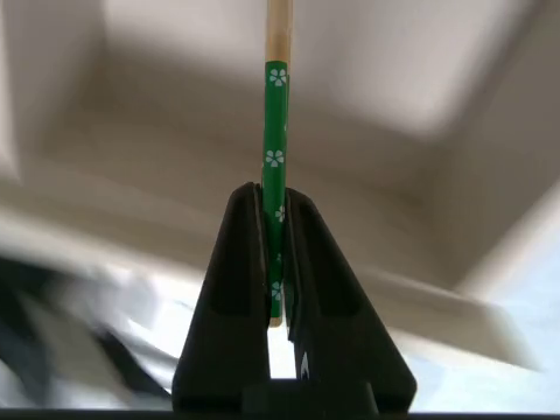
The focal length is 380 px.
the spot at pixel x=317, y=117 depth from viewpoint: 36 cm.
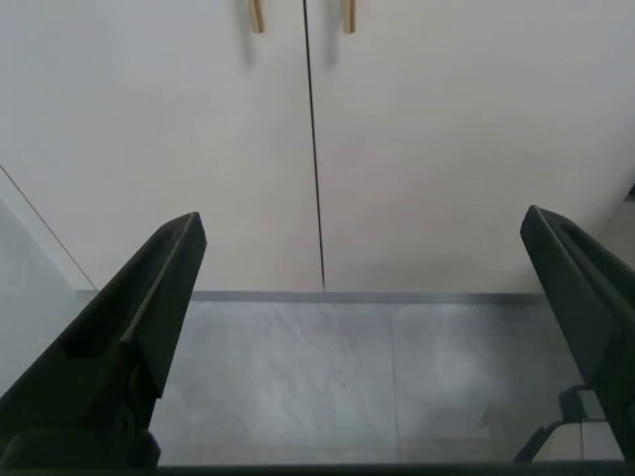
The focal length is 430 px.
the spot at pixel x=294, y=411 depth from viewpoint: 72 cm.
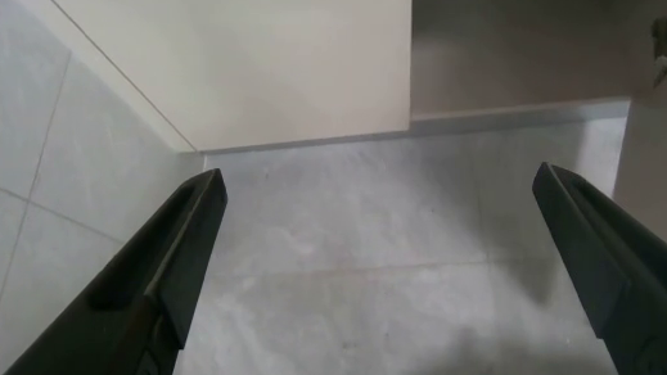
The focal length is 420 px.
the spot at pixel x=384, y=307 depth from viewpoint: 77 cm.
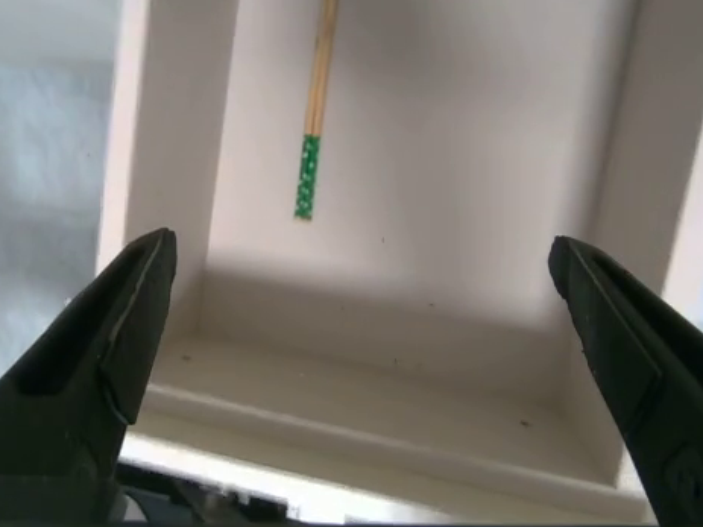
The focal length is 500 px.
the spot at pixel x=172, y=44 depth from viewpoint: 33 cm.
